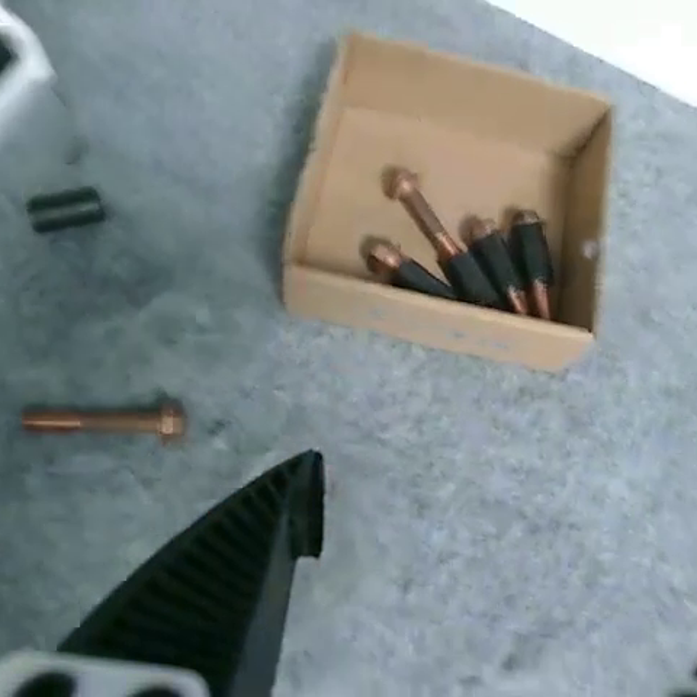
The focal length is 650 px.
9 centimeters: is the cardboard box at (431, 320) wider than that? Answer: yes
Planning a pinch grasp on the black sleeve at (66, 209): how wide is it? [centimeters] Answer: 1.8 centimeters
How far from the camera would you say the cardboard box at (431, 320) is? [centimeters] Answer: 31.7 centimeters
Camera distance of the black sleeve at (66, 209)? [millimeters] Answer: 335 millimeters
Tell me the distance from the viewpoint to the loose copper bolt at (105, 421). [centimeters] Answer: 30.6 centimeters
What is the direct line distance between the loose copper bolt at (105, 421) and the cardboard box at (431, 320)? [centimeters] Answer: 16.1 centimeters
